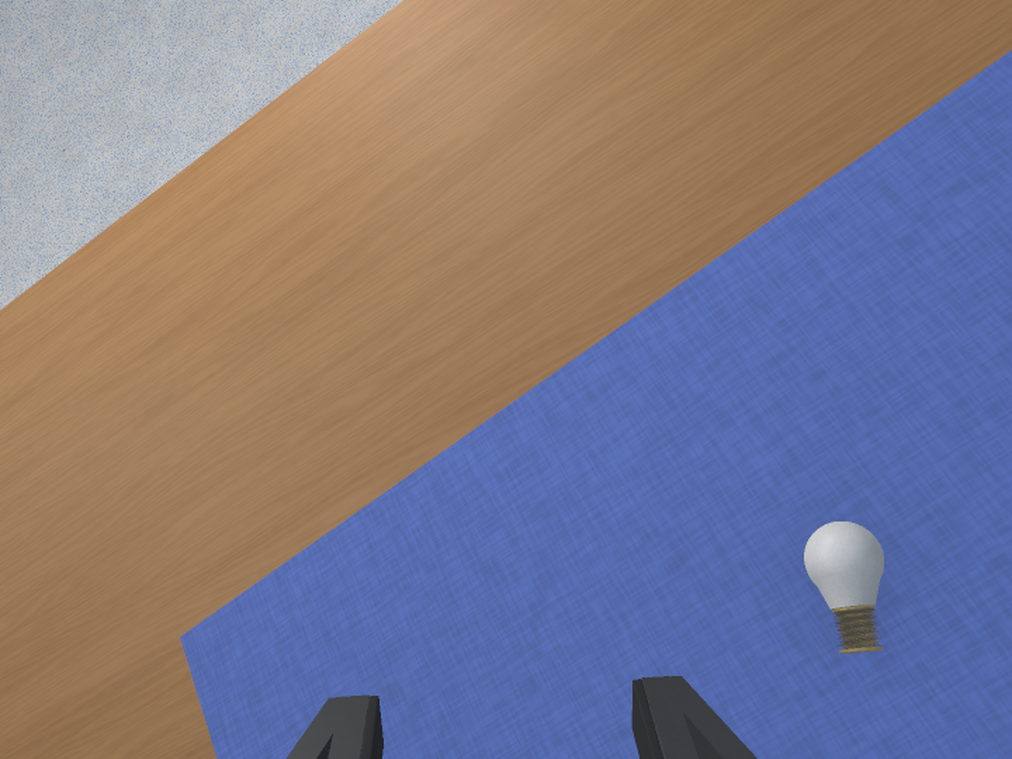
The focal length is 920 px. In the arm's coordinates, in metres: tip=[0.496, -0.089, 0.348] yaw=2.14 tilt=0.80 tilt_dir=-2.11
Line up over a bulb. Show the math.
Bulb: pixel (848, 579)
Where the gripper would land if it went straight down: (832, 688)
Error right in the image ≈ 0.016 m
Error up in the image ≈ 0.040 m
Image right, in the arm's axes = (cos(yaw), sin(yaw)) = (cos(2.14), sin(2.14)) = (-0.539, 0.842)
Image up, in the arm's axes = (-sin(yaw), cos(yaw)) = (-0.842, -0.539)
Move = error right * image right + error up * image up = 0.016 * (-0.539, 0.842) + 0.040 * (-0.842, -0.539) = (-0.042, -0.008) m
Goal = tip + move = (0.496, -0.089) + (-0.042, -0.008) = (0.454, -0.097) m
Distance to move = sqrt((-0.042)^2 + (-0.008)^2) = 0.043 m
Already lined up (within 0.02 m)? 0.043 >= 0.02, so no
